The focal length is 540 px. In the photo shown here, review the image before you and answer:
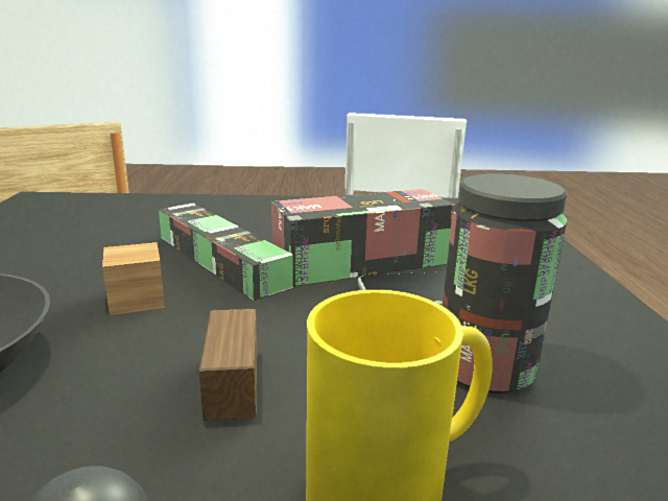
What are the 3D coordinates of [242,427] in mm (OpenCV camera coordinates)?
(-59, 114, 345)

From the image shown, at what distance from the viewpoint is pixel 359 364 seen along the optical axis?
8.89 inches

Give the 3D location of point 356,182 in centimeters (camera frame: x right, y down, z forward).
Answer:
(8.4, -25.7, 201.4)

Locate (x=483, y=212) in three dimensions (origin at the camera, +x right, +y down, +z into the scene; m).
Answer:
(0.096, -0.024, 0.344)

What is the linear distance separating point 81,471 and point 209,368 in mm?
108

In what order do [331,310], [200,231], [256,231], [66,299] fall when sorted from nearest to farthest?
1. [331,310]
2. [66,299]
3. [200,231]
4. [256,231]

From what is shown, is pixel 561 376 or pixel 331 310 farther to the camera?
pixel 561 376

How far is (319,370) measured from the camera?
242 millimetres

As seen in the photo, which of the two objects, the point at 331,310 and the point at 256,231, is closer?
the point at 331,310

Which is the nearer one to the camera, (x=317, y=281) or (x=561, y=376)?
(x=561, y=376)

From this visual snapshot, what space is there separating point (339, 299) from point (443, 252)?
13.35 inches

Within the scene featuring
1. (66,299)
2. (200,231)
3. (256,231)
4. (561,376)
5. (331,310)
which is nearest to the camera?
(331,310)

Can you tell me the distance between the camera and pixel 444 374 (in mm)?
236

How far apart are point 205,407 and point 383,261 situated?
28.0 cm

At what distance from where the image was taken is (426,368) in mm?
228

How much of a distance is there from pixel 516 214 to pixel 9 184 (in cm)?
156.7

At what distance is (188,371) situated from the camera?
1.319ft

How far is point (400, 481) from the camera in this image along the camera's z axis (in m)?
0.247

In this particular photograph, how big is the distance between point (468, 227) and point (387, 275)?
0.688 feet

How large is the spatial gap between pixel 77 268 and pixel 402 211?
35.0cm

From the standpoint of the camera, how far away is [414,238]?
578mm

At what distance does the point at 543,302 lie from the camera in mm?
360

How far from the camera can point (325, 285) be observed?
54.8cm
